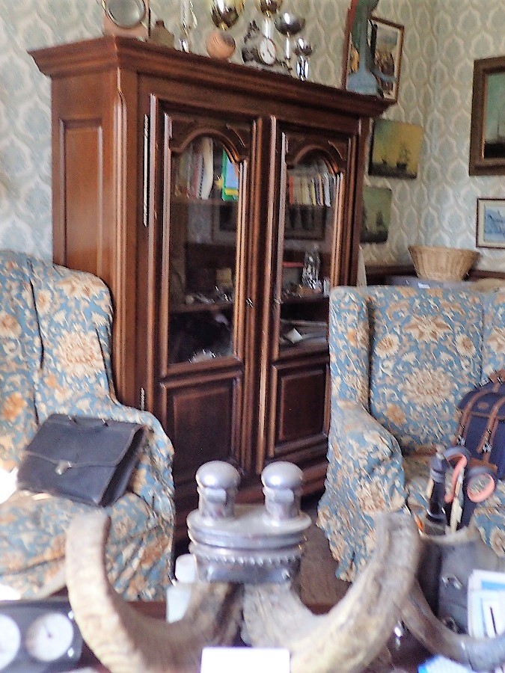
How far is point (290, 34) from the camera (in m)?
3.122
